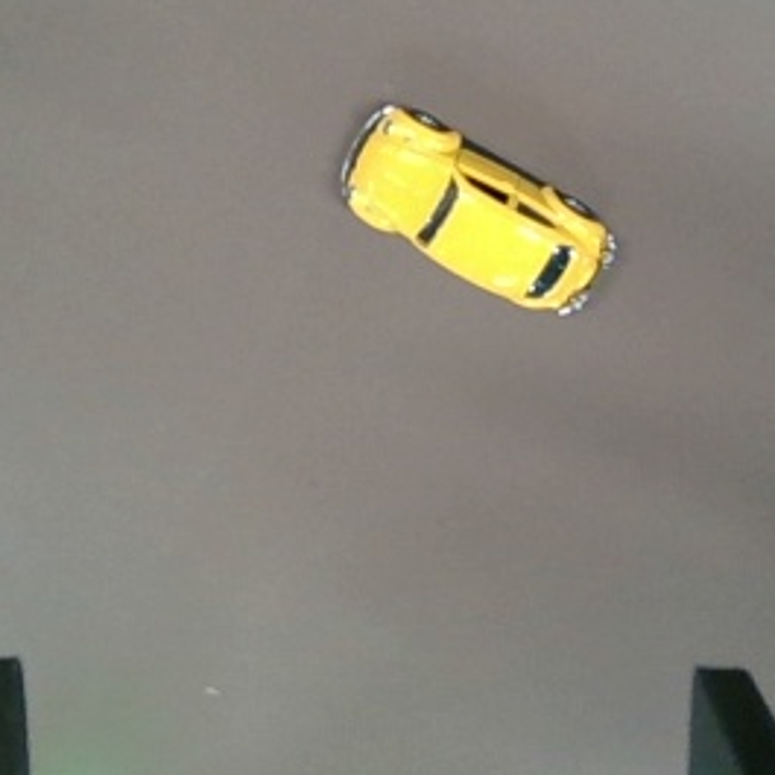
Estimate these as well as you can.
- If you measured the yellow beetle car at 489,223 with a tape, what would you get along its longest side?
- 10.9 cm
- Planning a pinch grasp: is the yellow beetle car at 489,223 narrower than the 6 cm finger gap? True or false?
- true
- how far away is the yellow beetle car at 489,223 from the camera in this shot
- 43.0 cm
